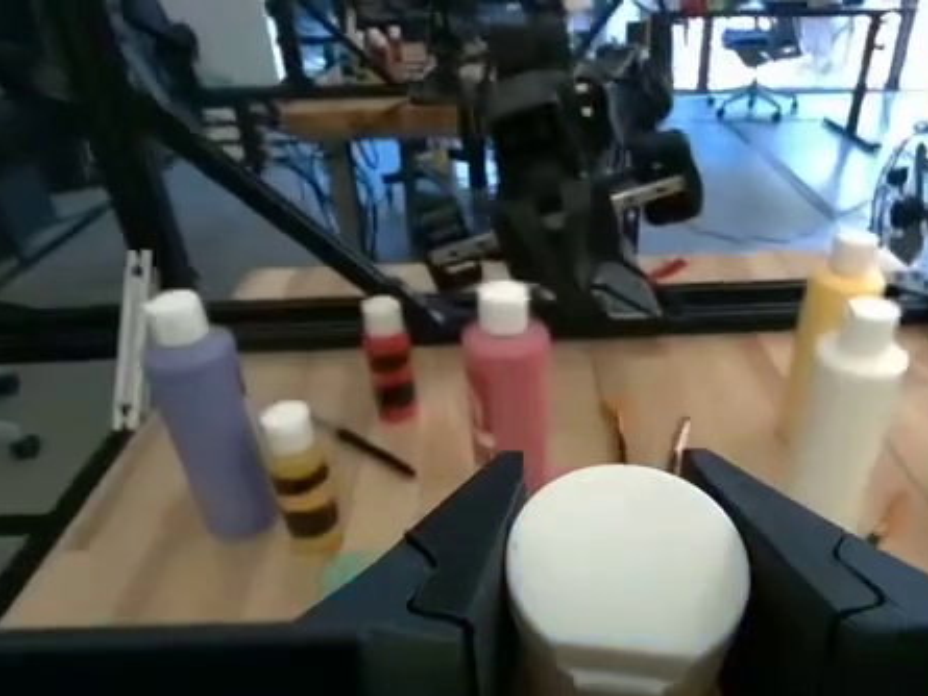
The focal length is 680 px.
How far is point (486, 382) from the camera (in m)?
0.388
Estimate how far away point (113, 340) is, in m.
0.622
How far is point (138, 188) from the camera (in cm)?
54.4
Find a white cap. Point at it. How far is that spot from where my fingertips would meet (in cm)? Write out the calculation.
Where the fingertips would meet: at (618, 484), depth ≈ 10.9 cm
White cap: at (178, 321), depth ≈ 37.2 cm
Forward = object depth − fingertip depth = 37.2 − 10.9 = 26.3 cm
Right of the fingertips ≈ -21.7 cm
Down from the fingertips ≈ -4.4 cm
Straight-line distance = √(forward² + right² + down²) = √(26.3² + (-21.7)² + (-4.4)²) = 34.4 cm
